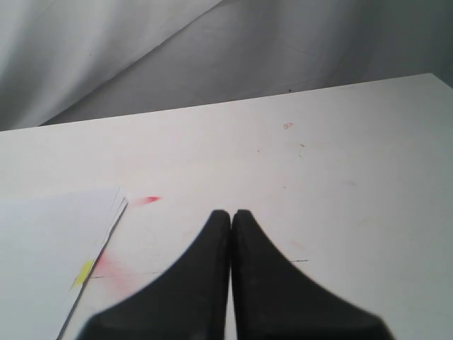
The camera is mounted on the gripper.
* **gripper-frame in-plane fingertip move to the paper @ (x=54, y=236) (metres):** 0.203 left; 0.163 down
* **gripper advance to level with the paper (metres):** 0.260
